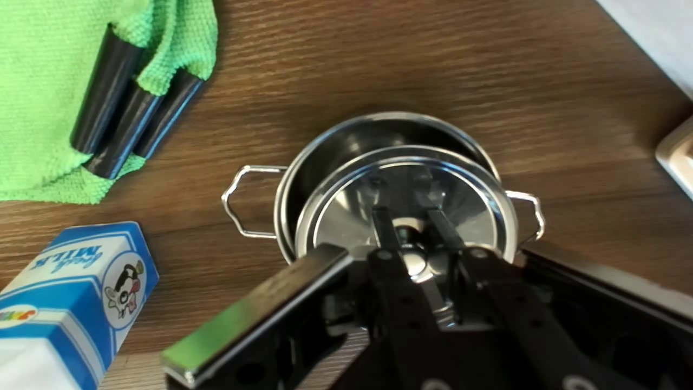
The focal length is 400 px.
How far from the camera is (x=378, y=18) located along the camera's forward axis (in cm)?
16.6

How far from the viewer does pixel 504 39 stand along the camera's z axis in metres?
0.17

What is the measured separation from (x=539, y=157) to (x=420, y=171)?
74 millimetres

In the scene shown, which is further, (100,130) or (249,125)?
(249,125)

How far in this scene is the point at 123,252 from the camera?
195 mm

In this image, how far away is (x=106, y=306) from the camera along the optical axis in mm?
175

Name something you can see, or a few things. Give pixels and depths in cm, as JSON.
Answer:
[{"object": "green cloth", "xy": [46, 103], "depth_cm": 17.1}, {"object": "milk carton", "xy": [81, 298], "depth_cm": 16.2}, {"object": "pot", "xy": [325, 162], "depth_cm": 17.3}, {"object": "lid", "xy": [398, 184], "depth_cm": 16.4}]

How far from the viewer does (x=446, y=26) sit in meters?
0.17

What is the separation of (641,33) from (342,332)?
0.17 meters

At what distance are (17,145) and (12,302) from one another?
0.231 feet

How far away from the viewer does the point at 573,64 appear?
17.5cm

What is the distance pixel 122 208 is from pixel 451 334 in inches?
7.35

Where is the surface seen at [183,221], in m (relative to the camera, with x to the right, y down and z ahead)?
(-0.088, 0.014, 0.213)

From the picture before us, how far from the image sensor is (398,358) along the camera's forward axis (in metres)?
0.08

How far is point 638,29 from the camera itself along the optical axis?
165 millimetres

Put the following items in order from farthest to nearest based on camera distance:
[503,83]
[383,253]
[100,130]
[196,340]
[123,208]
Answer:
[123,208], [503,83], [100,130], [383,253], [196,340]

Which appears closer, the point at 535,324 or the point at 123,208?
the point at 535,324

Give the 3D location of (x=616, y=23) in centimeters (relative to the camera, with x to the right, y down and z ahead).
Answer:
(11.3, -7.3, 16.7)
